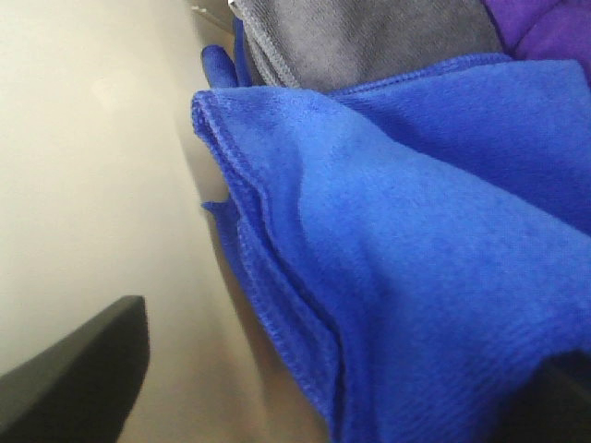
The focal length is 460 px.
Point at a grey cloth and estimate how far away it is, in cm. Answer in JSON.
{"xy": [370, 37], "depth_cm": 17.8}
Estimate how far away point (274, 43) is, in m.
0.187
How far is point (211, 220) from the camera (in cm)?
19.6
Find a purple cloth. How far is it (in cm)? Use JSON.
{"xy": [544, 23], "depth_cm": 17.6}
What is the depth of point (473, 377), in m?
0.089
